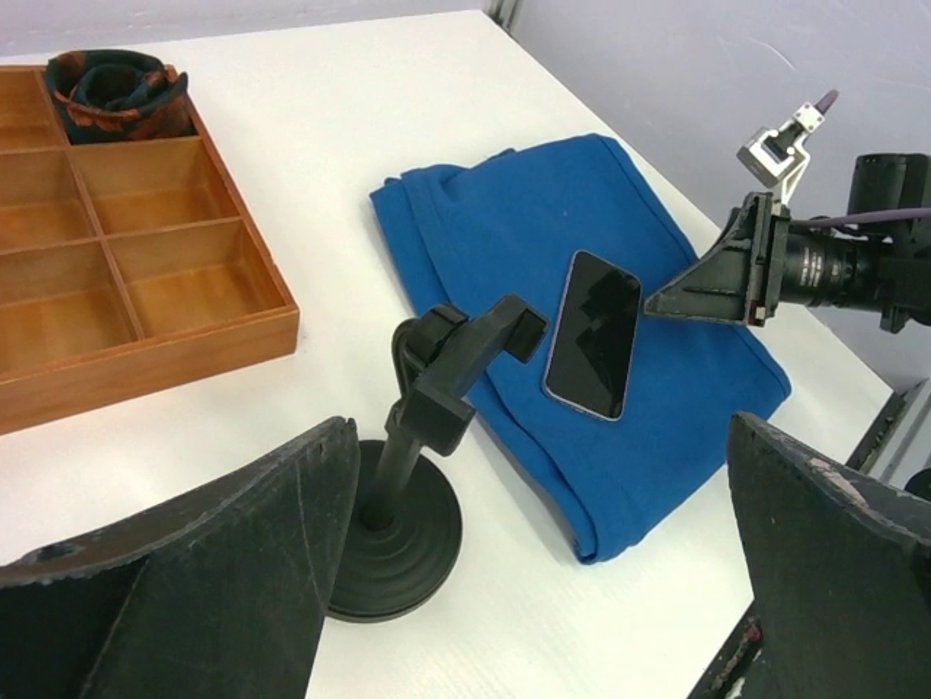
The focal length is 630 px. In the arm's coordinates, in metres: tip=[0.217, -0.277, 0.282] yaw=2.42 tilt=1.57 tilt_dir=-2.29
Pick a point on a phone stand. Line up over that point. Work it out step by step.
Phone stand: pixel (405, 535)
Spot straight below the gripper: (372, 679)
Gap right in the picture ≈ 0.003 m
Gap up in the picture ≈ 0.076 m
Picture right, in the arm's axes = (cos(yaw), sin(yaw)) = (cos(2.42), sin(2.42)) = (-0.751, 0.661)
Picture up, in the arm's axes = (-sin(yaw), cos(yaw)) = (-0.661, -0.751)
Move = gap right × picture right + gap up × picture up = 0.003 × (-0.751, 0.661) + 0.076 × (-0.661, -0.751) = (-0.052, -0.055) m
Target = tip + move = (0.217, -0.277) + (-0.052, -0.055) = (0.165, -0.332) m
Distance to move = √((-0.052)² + (-0.055)²) = 0.076 m
Lined up before the move (within 0.02 m)? 0.076 ≥ 0.02, so no
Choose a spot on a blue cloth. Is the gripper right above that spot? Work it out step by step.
Blue cloth: pixel (490, 224)
Spot straight below the gripper: (372, 679)
Gap right in the picture ≈ 0.030 m
Gap up in the picture ≈ 0.333 m
Picture right, in the arm's axes = (cos(yaw), sin(yaw)) = (cos(2.42), sin(2.42)) = (-0.751, 0.661)
Picture up, in the arm's axes = (-sin(yaw), cos(yaw)) = (-0.661, -0.751)
Move = gap right × picture right + gap up × picture up = 0.030 × (-0.751, 0.661) + 0.333 × (-0.661, -0.751) = (-0.243, -0.230) m
Target = tip + move = (0.217, -0.277) + (-0.243, -0.230) = (-0.026, -0.507) m
Distance to move = √((-0.243)² + (-0.230)²) = 0.335 m
Lined up (within 0.02 m)? 0.335 ≥ 0.02, so no
